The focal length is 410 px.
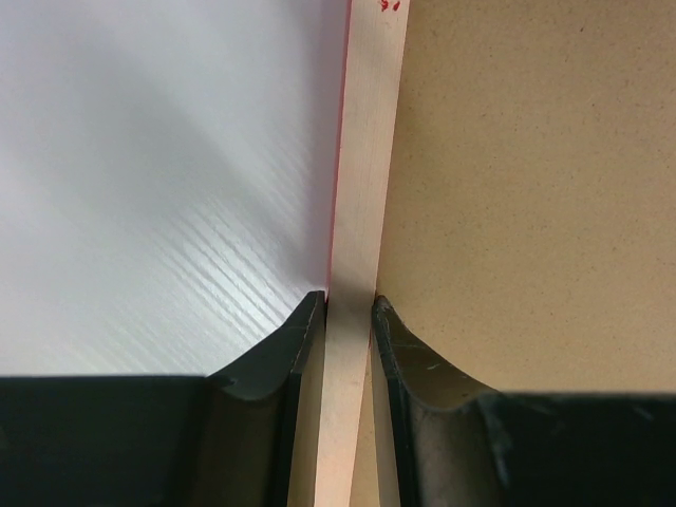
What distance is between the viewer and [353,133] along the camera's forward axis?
5.06 inches

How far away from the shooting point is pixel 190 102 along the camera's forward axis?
130mm

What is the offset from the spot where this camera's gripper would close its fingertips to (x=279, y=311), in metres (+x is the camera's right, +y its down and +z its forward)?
(-0.025, 0.003, 0.009)

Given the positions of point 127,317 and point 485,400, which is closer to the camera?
point 485,400

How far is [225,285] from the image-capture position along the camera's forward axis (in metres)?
0.154

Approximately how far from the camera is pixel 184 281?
15.3cm

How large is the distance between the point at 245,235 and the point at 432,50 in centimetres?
8.7

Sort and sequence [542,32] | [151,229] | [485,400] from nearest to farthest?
[485,400], [542,32], [151,229]

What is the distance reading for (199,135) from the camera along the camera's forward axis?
0.440ft

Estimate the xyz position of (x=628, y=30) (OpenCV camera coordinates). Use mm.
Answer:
(90, -70, 125)

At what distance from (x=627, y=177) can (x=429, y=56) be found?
82 mm

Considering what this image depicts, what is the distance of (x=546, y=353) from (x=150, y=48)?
18.0 centimetres

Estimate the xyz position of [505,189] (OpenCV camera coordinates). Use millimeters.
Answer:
(58, -23, 142)

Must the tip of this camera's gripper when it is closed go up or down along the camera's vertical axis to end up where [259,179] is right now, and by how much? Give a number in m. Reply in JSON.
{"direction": "up", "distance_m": 0.045}

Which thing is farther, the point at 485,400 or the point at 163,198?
the point at 163,198

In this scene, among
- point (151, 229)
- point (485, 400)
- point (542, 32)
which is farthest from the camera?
point (151, 229)

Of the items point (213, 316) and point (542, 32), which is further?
point (213, 316)

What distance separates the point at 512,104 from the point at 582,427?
0.126 meters

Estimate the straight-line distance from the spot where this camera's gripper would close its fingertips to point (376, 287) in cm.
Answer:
1.4

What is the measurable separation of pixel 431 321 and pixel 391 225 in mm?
42

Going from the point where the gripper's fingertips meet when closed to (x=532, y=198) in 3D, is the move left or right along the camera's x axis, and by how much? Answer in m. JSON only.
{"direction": "right", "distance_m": 0.067}

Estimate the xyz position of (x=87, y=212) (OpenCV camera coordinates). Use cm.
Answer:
(-8.9, -1.5, 14.2)

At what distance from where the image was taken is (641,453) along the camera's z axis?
1.15 inches

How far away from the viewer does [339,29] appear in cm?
12.3

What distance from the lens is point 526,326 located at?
6.29 inches

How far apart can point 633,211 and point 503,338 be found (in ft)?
0.216

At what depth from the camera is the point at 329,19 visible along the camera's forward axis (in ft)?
0.402
